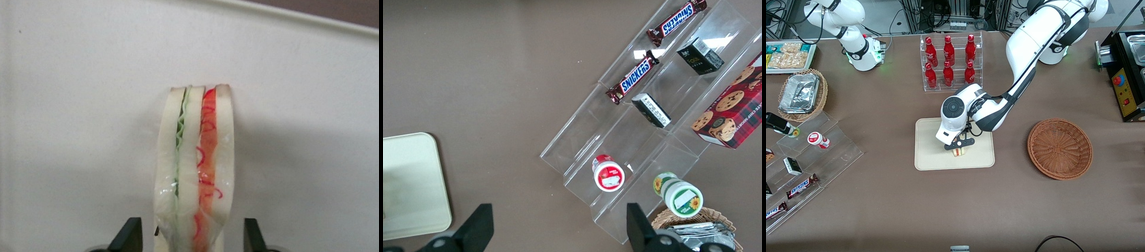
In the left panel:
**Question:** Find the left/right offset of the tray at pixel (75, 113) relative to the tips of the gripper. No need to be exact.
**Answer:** Left by 10 centimeters.

